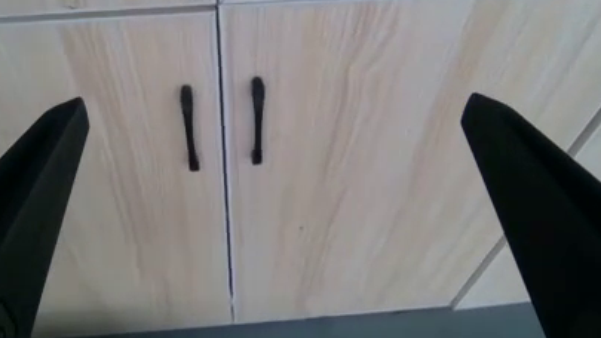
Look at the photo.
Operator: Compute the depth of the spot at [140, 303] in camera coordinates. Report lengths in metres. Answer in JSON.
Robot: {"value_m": 0.881}
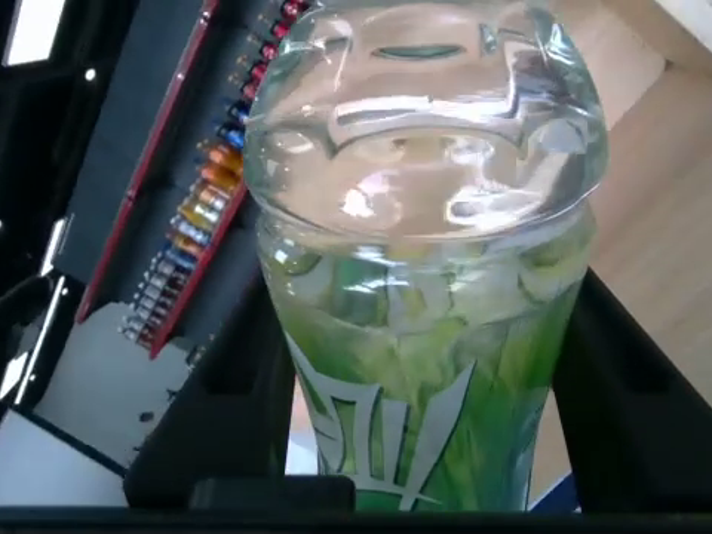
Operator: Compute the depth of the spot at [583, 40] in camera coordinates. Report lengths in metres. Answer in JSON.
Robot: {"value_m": 0.415}
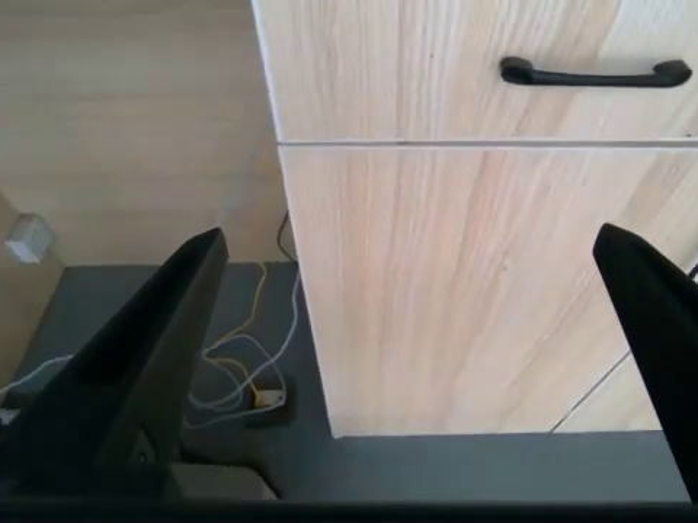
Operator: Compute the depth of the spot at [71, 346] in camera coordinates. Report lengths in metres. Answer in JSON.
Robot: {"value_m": 1.251}
